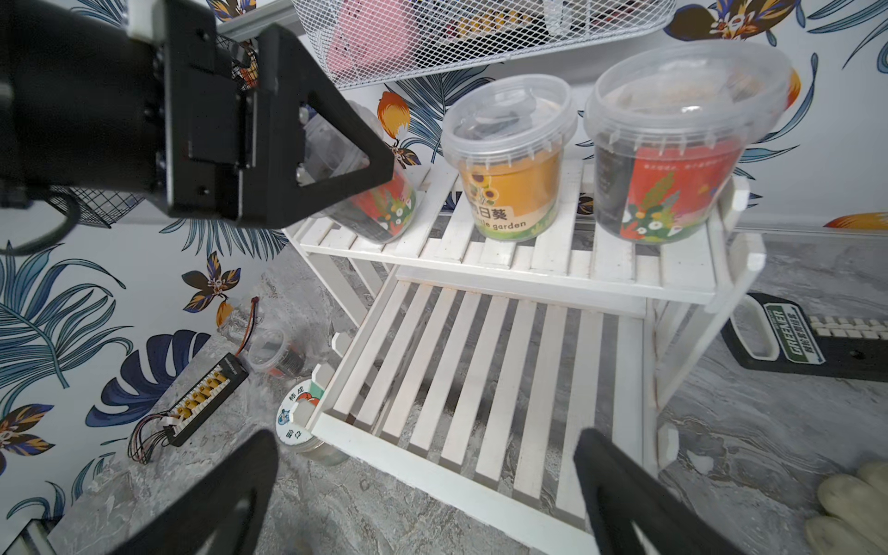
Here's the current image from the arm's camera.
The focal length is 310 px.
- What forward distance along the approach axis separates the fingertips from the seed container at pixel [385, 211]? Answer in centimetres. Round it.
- Still 14 cm.
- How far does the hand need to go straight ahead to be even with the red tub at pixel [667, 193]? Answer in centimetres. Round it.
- Close to 8 cm.
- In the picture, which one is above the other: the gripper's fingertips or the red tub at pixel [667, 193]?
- In the picture, the red tub at pixel [667, 193] is above the gripper's fingertips.
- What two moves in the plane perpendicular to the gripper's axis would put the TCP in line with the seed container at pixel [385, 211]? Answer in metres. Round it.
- In the end effector's frame, pointing the fingers straight at the seed container at pixel [385, 211] calls for a shift of 0.03 m to the left and 0.03 m up.
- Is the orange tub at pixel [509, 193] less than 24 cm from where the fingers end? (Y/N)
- Y
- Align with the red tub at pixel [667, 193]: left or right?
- Right.
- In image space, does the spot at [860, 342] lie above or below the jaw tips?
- In the 2D image, the spot at [860, 342] is above the jaw tips.
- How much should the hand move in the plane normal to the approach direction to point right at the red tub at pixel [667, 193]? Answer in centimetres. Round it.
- The alignment correction needed for the red tub at pixel [667, 193] in the gripper frame is 11 cm to the right and 6 cm up.
